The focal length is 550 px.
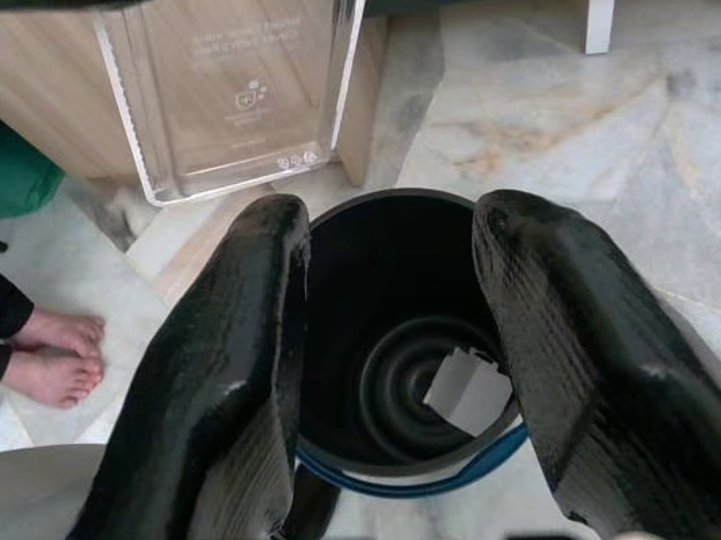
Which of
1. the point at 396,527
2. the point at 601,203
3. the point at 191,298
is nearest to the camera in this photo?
the point at 191,298

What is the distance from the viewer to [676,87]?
869 millimetres

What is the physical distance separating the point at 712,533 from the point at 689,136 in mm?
924

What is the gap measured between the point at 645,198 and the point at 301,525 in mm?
664

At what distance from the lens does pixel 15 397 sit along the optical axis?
0.959 m

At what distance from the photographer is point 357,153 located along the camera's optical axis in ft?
2.946

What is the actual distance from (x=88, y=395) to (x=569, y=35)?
1044 mm

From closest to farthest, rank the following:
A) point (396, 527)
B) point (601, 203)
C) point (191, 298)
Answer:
point (191, 298) < point (396, 527) < point (601, 203)

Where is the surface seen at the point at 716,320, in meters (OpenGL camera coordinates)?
(0.456, -0.064, -0.714)

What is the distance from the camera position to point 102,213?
3.611 feet

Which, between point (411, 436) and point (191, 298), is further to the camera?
point (411, 436)

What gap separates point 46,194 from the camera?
1168 millimetres

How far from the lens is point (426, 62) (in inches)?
40.80

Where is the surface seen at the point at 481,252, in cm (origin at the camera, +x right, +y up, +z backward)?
(2.0, 0.3, -9.2)

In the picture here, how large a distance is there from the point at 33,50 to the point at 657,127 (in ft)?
3.046

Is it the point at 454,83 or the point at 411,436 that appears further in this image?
the point at 454,83

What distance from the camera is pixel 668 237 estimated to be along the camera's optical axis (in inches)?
30.55

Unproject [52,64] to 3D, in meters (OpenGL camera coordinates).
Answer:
(-0.439, 0.293, -0.753)

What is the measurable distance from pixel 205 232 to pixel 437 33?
1.955ft

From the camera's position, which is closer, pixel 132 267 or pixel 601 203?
pixel 601 203

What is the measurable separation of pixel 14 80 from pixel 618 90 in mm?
953

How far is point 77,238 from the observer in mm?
1088

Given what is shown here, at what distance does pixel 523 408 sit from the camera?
3.35 inches
